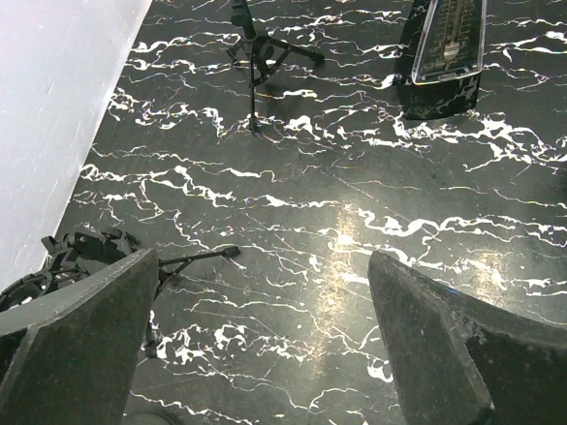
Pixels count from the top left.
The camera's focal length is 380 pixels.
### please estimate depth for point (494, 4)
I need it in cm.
56.3

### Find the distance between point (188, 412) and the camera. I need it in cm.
45.6

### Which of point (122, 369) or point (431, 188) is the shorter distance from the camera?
point (122, 369)

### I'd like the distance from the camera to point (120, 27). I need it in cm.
67.6

